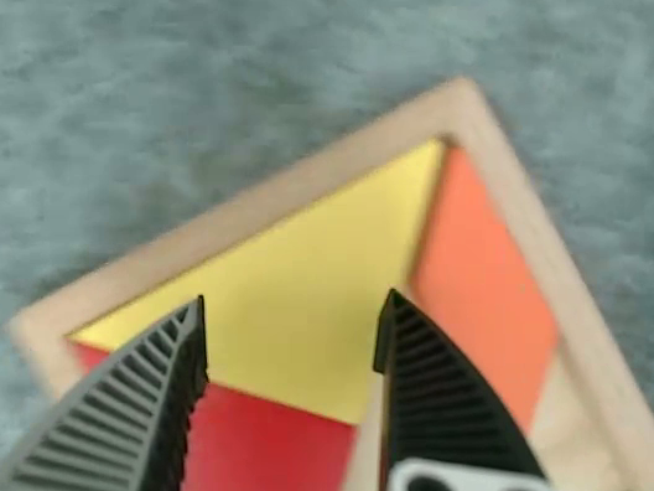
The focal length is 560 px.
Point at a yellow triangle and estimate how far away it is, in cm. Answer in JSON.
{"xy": [294, 296], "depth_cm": 13.2}
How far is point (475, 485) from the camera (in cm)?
7.4
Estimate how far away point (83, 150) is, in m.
0.140
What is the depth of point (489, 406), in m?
0.091
